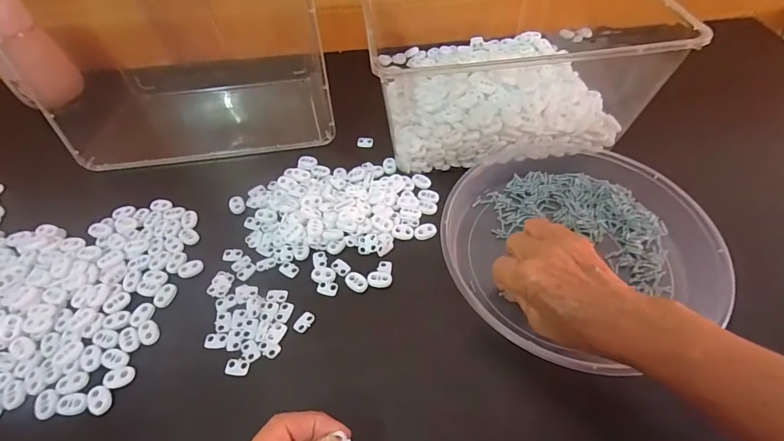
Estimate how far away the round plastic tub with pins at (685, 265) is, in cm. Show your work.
Endpoints: (445, 264), (732, 264)
Physical size ≈ 26.9 cm
Size in pixels = 732 − 445 = 287 px
Focal length ≈ 410 px
Distance = focal length × physical size ÷ size in pixels = 410 × 26.9 ÷ 287 = 38.4 cm
